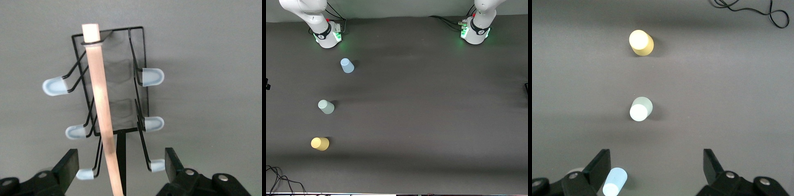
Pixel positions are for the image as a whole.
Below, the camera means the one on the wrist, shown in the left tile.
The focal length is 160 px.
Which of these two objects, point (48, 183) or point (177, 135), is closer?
point (48, 183)

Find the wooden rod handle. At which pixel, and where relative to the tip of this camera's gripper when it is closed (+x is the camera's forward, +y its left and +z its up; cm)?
(103, 110), offset (-1.6, 1.7, 5.2)

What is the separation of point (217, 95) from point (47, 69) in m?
0.357

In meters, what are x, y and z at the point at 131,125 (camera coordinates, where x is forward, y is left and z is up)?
(0.366, 0.002, -0.060)

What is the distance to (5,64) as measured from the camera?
29.3cm

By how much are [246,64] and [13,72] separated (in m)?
0.464

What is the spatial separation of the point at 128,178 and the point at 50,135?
0.237m

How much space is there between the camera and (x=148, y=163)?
233 mm

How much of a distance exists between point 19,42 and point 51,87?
20.5 cm

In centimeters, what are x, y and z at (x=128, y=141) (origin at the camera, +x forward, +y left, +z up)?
(38.4, 0.9, -10.1)

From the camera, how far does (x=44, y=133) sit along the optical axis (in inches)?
14.12

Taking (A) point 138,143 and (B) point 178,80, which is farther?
(A) point 138,143

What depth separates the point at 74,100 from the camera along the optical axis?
13.02 inches

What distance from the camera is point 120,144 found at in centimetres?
33.0

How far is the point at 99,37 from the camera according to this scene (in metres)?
0.128

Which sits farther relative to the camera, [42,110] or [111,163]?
[42,110]

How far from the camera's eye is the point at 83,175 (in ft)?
0.637

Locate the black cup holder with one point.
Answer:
[121, 153]

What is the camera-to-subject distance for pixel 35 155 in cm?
38.3
